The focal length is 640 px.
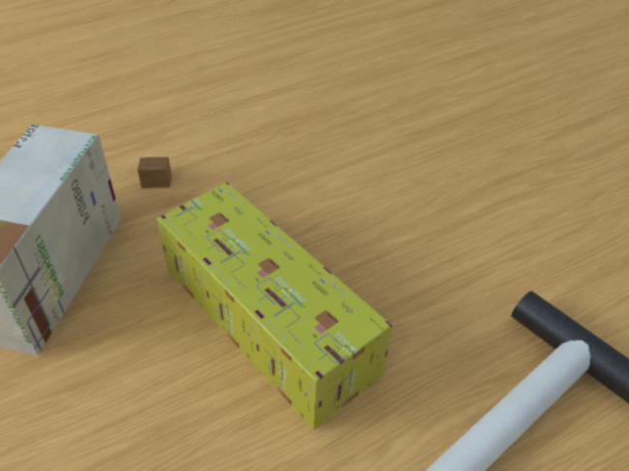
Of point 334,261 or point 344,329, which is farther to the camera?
point 334,261

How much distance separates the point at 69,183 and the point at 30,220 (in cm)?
5.1

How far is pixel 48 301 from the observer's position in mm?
493

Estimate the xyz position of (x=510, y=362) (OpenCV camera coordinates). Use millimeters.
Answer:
(150, 98, 502)

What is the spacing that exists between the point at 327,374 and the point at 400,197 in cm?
26.0

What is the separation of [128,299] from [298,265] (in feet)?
0.519

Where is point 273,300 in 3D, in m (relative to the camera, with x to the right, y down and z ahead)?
(-0.029, 0.046, 0.454)

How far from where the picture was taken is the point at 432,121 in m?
0.718

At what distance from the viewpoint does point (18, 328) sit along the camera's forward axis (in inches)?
18.36

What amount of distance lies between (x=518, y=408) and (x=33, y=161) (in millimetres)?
407

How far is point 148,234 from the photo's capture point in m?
0.587

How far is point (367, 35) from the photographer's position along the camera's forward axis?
2.776ft

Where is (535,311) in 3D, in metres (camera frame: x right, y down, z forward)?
(0.170, 0.059, 0.506)

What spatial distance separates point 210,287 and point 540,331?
0.255 meters

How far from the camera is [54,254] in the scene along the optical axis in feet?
1.606

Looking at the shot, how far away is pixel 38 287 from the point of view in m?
0.475

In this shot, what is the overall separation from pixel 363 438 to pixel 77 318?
24.9 centimetres

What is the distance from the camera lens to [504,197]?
63.3 centimetres

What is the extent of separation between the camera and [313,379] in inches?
16.21
